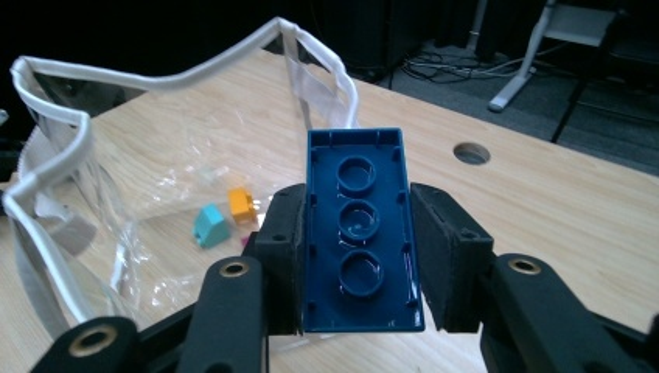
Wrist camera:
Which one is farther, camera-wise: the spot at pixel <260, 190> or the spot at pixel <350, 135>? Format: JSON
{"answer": "spot at pixel <260, 190>"}
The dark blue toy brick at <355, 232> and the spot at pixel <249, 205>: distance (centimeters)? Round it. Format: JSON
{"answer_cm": 30}
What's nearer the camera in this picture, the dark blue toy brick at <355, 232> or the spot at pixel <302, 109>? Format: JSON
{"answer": "dark blue toy brick at <355, 232>"}
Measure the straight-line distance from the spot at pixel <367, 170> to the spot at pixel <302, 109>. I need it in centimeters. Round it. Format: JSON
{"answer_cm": 25}
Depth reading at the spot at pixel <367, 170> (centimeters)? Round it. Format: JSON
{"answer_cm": 11}
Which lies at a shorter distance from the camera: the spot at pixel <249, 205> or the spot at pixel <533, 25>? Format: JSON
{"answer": "spot at pixel <249, 205>"}
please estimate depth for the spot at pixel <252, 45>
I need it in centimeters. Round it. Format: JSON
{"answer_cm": 26}
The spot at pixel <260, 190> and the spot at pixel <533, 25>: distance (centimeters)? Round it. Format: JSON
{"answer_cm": 203}
